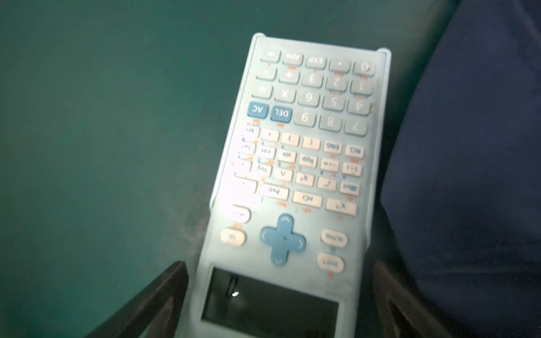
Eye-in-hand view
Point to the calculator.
<292, 147>
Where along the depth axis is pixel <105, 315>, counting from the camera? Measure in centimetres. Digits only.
10.8
